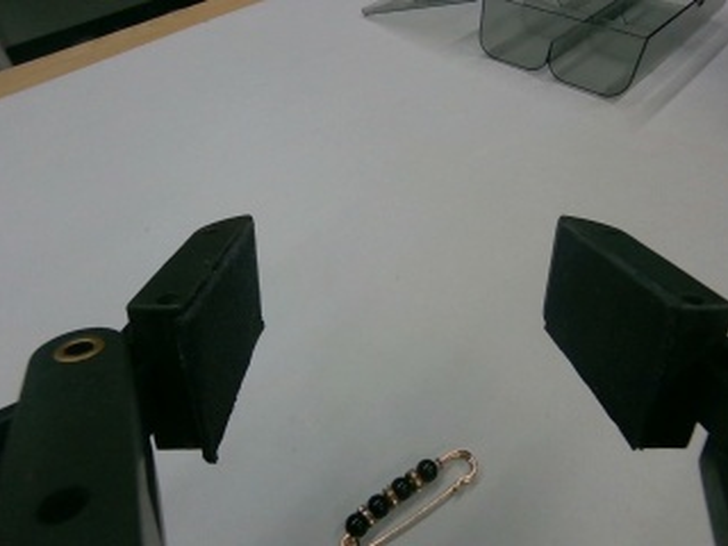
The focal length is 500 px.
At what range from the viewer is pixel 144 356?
2.98 inches

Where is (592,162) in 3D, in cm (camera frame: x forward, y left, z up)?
(29.6, -13.8, 6.7)

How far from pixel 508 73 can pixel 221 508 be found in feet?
1.13

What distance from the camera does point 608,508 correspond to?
16.7 cm

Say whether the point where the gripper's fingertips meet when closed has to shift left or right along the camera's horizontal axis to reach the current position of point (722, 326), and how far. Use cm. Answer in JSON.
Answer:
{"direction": "right", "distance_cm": 4.8}

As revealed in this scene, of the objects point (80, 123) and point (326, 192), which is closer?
point (326, 192)

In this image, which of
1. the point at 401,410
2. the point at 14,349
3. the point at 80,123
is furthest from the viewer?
the point at 80,123

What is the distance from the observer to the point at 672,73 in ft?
1.19

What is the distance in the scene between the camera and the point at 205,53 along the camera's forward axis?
1.371 ft

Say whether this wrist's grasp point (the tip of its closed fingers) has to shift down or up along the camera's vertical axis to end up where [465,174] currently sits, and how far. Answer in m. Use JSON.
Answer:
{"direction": "up", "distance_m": 0.054}

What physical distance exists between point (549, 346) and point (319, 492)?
11.2 cm

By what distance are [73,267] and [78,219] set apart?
0.04 meters

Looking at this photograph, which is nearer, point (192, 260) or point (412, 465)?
point (192, 260)

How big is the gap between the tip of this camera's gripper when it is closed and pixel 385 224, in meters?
0.16

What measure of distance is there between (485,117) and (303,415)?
23.8 cm

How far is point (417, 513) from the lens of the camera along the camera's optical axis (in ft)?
0.55

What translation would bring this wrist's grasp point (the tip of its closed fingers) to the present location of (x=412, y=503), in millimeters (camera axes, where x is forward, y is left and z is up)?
(63, -11, -85)

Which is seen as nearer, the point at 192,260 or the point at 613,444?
the point at 192,260

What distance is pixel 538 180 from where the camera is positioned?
286 mm

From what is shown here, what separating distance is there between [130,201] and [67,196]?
0.138ft

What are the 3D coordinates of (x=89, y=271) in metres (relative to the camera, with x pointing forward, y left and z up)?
(0.253, 0.140, 0.001)

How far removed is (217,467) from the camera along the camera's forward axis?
0.18 m

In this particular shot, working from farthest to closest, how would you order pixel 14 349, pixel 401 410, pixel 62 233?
pixel 62 233
pixel 14 349
pixel 401 410

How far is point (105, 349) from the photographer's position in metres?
0.07

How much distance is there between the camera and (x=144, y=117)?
0.35m

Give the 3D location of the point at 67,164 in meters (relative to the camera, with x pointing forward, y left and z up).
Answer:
(0.320, 0.192, 0.070)
